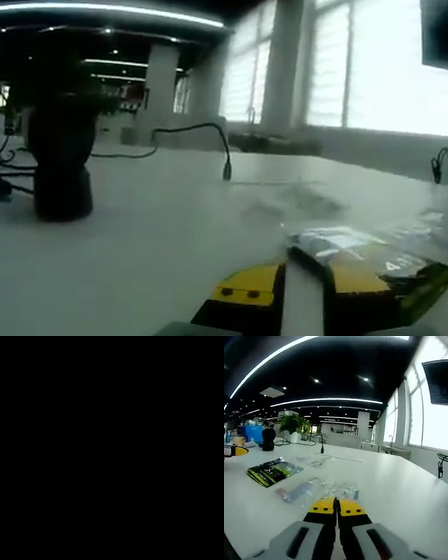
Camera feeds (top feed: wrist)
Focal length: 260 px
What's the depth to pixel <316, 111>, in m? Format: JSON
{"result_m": 2.147}
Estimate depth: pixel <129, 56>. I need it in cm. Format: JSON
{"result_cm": 489.9}
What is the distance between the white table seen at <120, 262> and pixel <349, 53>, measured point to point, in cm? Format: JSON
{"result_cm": 207.7}
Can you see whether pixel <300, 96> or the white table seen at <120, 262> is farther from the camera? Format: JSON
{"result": "pixel <300, 96>"}
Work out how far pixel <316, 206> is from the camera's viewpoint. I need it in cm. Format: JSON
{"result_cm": 41.6}
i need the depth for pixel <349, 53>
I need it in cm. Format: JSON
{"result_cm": 169.2}
